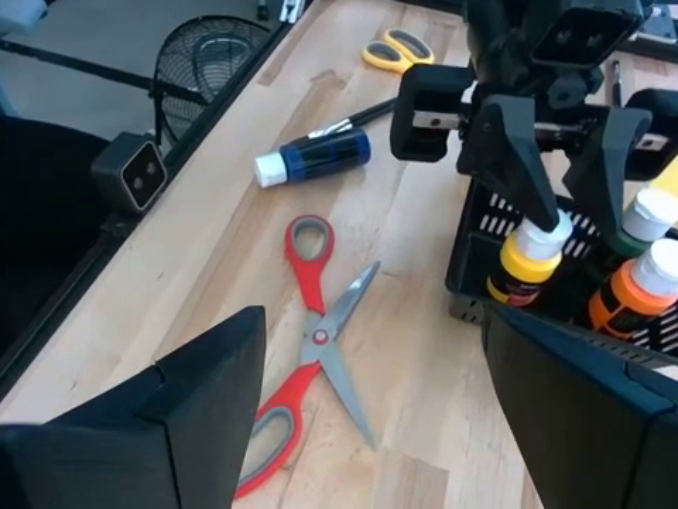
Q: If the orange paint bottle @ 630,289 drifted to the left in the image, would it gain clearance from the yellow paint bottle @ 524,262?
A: no
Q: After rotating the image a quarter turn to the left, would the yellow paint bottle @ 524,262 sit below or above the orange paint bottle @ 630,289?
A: below
